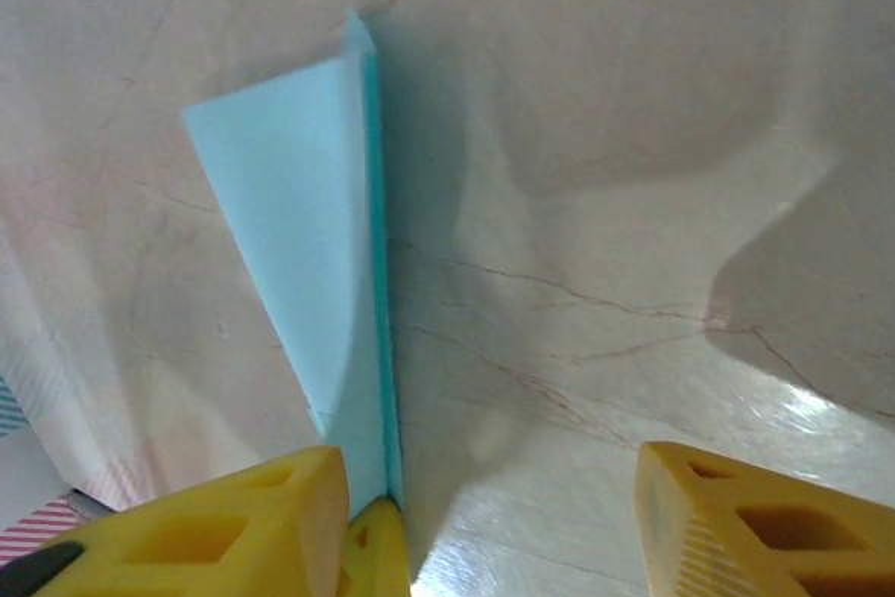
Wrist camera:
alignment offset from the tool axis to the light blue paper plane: Left by 0.05 meters, up by 0.03 meters
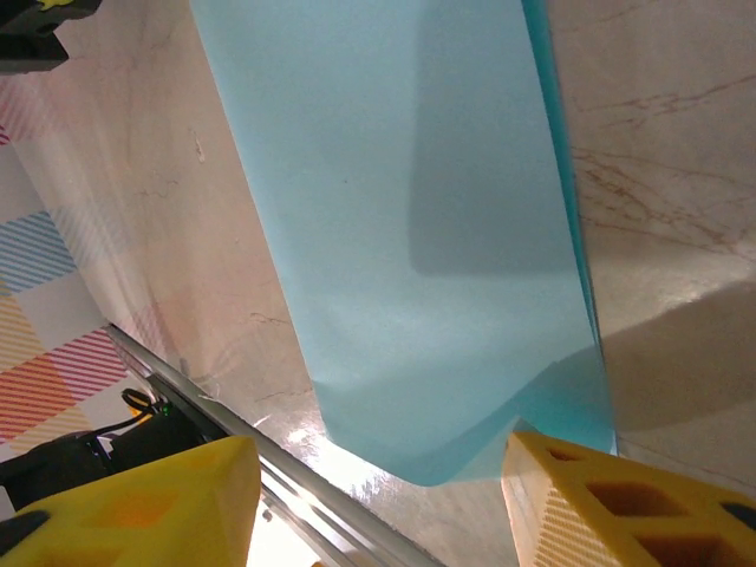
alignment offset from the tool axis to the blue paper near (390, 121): Right by 0.00 meters, up by 0.06 meters
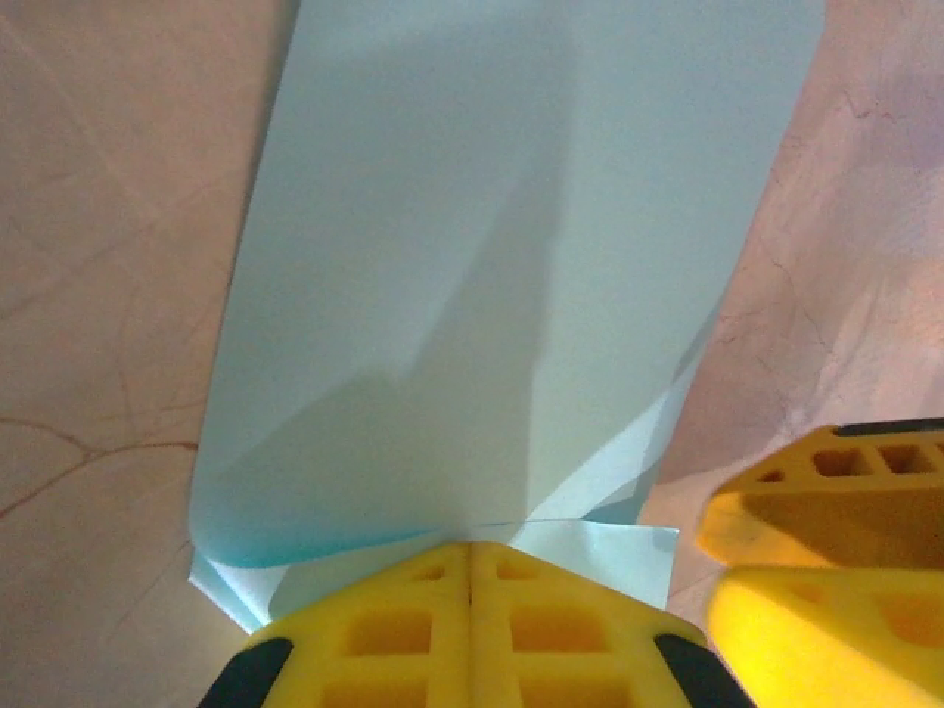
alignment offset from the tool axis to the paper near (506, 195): Right by 0.01 meters, up by 0.06 meters
